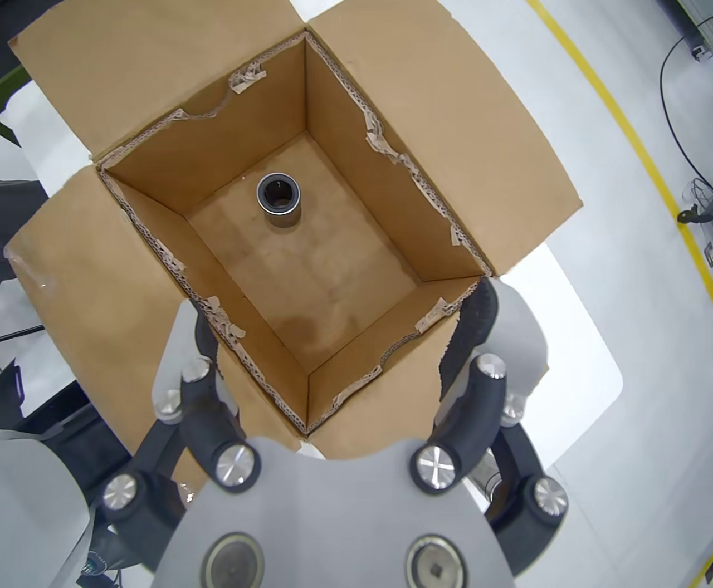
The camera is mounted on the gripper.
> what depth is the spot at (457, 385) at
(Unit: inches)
3 inches.
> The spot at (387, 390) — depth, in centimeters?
24 centimeters.
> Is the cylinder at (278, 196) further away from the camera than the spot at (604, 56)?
No.
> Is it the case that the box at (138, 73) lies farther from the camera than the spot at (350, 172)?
No.
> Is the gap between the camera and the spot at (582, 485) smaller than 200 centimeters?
Yes.
